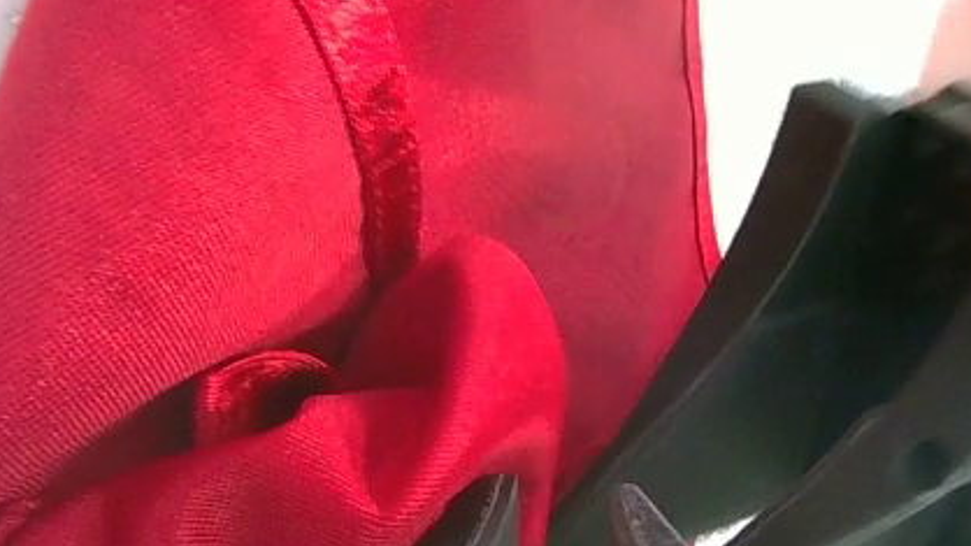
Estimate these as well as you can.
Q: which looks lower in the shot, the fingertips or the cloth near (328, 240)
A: The fingertips.
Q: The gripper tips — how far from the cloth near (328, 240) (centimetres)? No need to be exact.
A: Around 6 cm.
